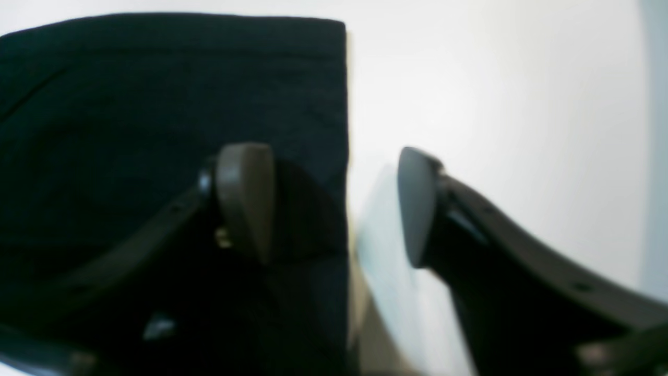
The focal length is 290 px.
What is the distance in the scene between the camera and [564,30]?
13.4cm

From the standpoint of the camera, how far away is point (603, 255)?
4.71 inches

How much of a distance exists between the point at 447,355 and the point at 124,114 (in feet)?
0.53

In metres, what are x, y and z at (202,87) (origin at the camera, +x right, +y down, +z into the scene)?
(-0.055, -0.042, 0.119)

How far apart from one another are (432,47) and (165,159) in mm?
125

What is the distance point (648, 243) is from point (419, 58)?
127mm

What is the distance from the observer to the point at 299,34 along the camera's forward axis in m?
0.13

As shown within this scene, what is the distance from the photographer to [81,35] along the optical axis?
0.420 feet

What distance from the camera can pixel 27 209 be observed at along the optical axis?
108 millimetres

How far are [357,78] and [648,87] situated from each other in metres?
0.14

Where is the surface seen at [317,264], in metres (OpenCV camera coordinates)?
(-0.007, 0.028, 0.105)

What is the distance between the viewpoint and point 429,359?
114 mm

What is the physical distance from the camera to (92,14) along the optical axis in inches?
5.21

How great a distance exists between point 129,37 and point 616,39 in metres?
0.23

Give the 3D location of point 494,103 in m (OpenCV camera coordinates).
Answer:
(0.071, -0.038, 0.127)

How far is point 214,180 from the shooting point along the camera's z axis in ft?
0.27

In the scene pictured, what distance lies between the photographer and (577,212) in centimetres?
12.1

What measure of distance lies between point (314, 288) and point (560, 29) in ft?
0.53
